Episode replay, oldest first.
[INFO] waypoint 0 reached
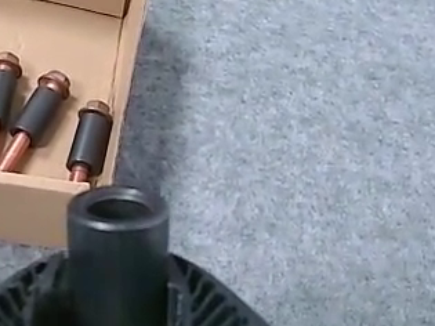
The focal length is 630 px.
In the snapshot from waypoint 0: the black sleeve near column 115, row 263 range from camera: 12 centimetres
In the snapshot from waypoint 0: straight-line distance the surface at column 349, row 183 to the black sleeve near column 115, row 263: 28 centimetres
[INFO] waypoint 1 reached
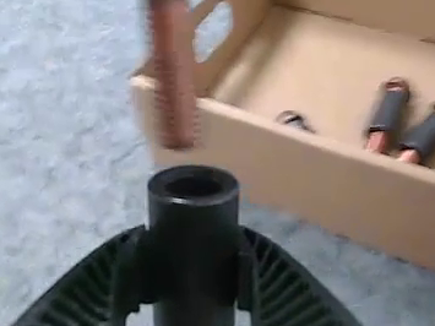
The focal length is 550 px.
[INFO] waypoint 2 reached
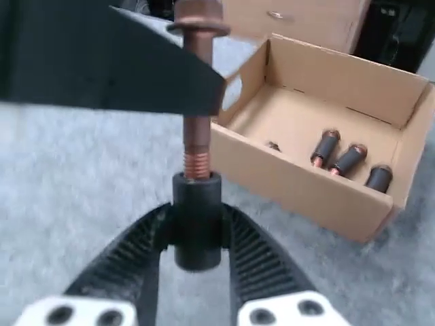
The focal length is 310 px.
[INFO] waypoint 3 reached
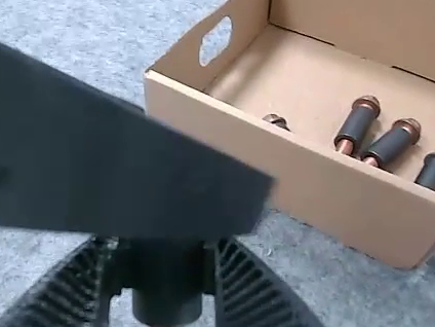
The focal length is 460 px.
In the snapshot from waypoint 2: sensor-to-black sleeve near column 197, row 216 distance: 12 centimetres
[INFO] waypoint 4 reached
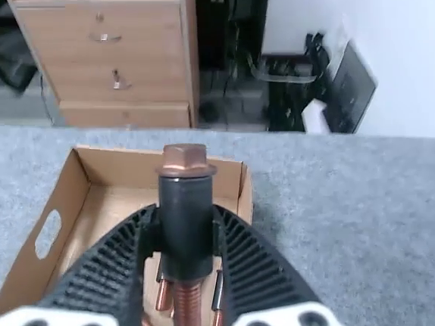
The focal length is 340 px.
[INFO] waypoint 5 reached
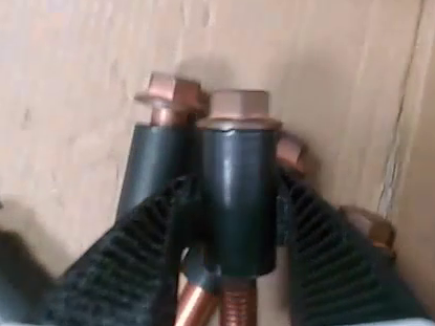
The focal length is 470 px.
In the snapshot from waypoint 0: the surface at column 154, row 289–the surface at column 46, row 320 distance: 2 centimetres
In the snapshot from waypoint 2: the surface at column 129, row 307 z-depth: 8 centimetres
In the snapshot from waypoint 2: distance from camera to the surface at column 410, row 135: 32 centimetres
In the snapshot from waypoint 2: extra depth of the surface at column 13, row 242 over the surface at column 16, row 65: 22 centimetres
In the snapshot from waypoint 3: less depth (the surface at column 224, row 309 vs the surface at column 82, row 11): The surface at column 224, row 309
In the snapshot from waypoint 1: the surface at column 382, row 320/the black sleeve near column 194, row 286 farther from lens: The surface at column 382, row 320
